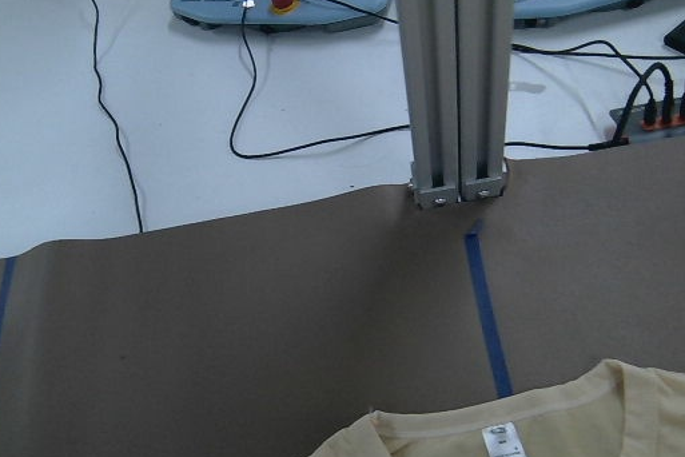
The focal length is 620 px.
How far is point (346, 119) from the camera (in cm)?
69.6
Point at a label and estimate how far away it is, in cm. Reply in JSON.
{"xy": [504, 442], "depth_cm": 38.7}
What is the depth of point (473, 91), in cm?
38.2
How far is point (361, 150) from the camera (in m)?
0.670
